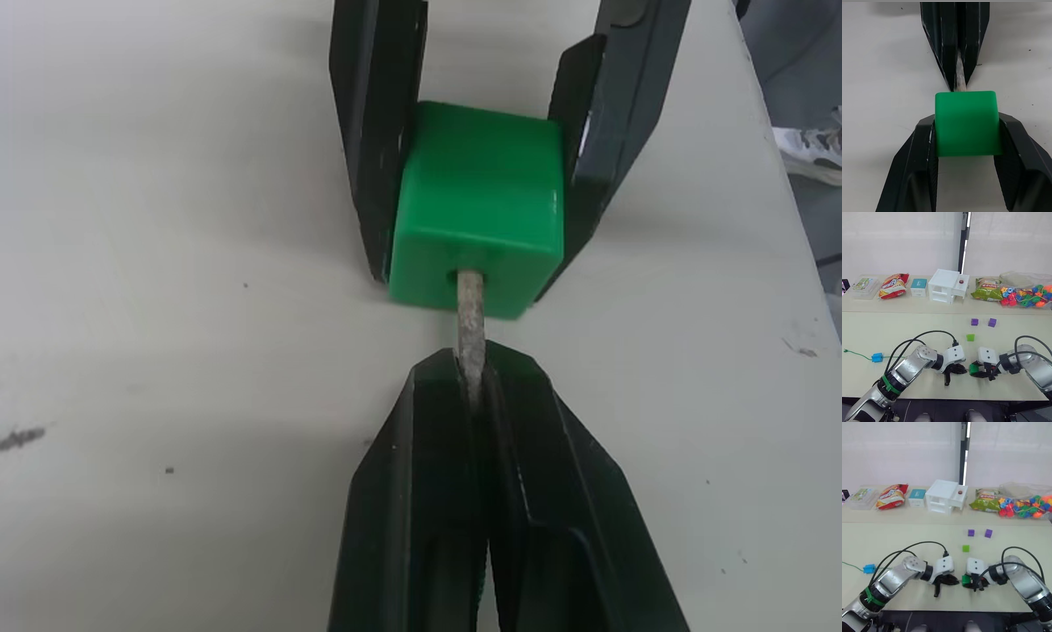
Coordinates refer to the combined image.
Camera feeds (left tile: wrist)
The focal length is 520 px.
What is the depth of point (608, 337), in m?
0.102
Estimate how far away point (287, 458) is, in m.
0.084
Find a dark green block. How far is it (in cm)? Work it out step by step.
Position in the image: (479, 211)
Edge pixels: (399, 200), (563, 224)
Apparent size = sqrt((563 - 399)^2 + (224 - 200)^2) = 166 px
Physical size ≈ 2.6 cm
Depth = focal length * physical size / apparent size = 520 * 2.6 / 166 = 8.1 cm
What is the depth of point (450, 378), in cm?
8.2
